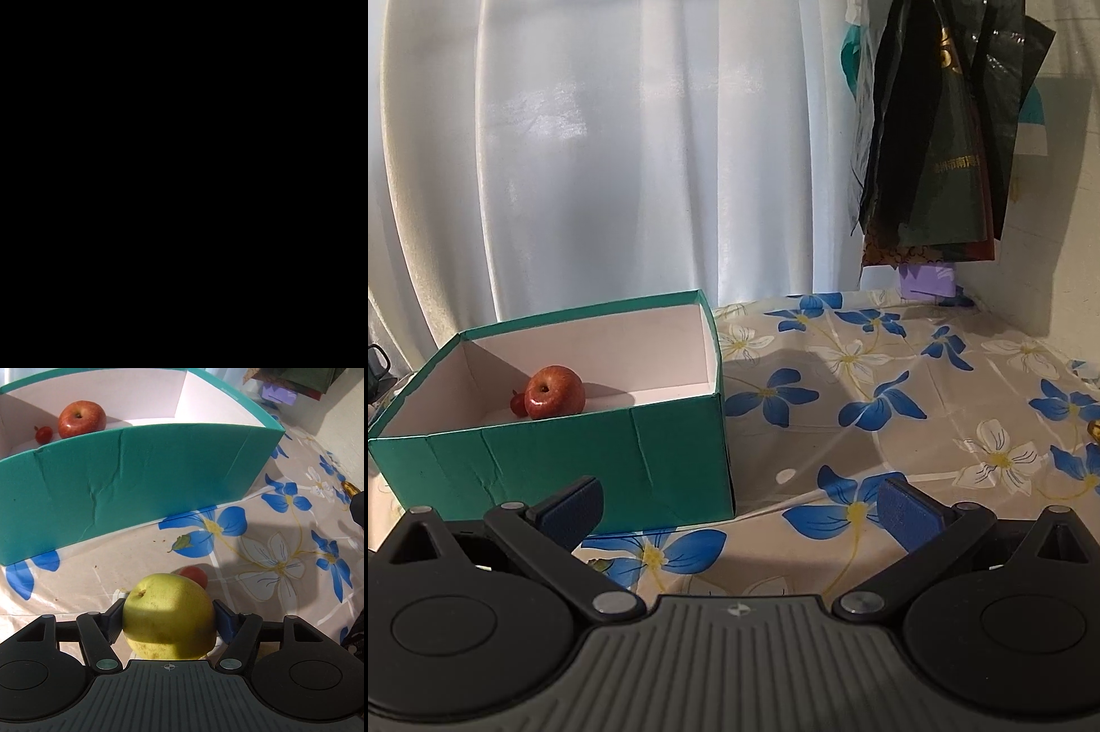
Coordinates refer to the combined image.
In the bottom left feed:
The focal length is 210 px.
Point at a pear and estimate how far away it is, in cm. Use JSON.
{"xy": [168, 616], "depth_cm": 11.0}
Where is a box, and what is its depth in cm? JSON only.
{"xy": [112, 480], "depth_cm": 13.2}
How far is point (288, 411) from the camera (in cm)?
48.1
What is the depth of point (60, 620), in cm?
14.8
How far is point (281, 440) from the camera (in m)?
0.371
